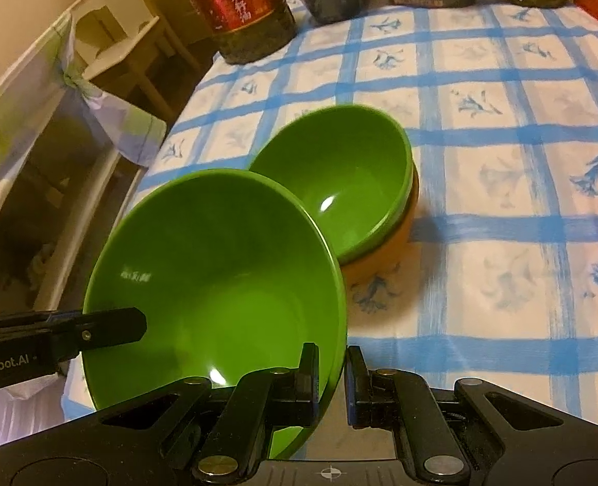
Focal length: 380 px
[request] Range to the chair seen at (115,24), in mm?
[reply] about 1399 mm
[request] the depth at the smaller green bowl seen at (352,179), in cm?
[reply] about 35.0 cm
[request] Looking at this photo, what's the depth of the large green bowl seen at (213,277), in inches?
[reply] about 7.9 in
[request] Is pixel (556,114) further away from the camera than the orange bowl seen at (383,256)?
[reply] yes
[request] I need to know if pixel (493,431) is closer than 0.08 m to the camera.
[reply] yes
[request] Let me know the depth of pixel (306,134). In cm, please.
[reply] about 34.2 cm
